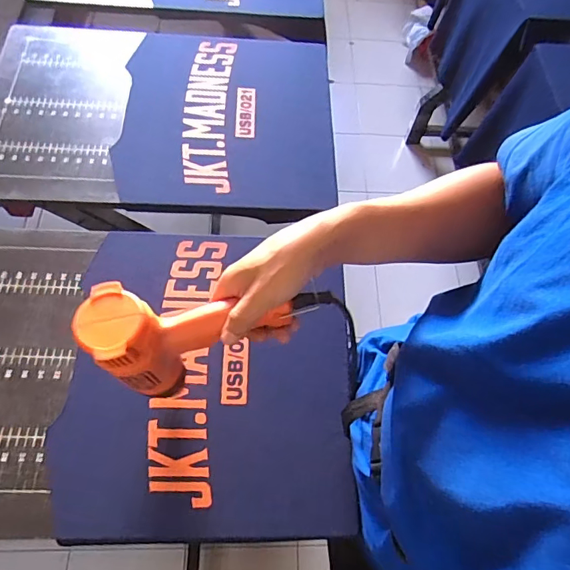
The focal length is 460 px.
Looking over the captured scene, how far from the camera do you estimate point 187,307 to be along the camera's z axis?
0.65 meters

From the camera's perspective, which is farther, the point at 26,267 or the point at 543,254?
the point at 26,267

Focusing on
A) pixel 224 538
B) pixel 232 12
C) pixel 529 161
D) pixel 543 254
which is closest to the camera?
pixel 543 254

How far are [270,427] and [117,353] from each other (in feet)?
0.91

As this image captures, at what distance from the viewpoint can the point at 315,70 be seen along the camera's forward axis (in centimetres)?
91.6

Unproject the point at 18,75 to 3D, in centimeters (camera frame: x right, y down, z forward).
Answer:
(-48.5, -38.1, 83.4)

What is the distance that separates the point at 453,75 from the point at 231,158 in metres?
1.28

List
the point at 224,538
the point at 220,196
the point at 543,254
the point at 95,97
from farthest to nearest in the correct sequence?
1. the point at 95,97
2. the point at 220,196
3. the point at 224,538
4. the point at 543,254

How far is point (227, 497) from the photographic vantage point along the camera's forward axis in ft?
1.80

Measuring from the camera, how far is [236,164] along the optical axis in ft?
2.58

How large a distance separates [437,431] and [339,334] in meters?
0.25

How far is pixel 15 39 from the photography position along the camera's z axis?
88.9 cm

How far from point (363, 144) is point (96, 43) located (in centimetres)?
146.0

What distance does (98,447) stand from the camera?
558 mm

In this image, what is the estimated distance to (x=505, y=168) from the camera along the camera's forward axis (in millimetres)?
421

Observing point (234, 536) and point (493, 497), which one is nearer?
point (493, 497)

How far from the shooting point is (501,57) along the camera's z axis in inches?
44.04

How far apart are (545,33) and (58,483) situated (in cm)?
127.1

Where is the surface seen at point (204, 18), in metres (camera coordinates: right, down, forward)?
(-0.168, -0.557, 0.961)

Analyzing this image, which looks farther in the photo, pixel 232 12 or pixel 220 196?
pixel 232 12

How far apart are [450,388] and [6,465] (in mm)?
509

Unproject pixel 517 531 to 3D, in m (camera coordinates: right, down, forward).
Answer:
(0.143, 0.152, 0.283)

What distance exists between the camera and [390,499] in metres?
0.41
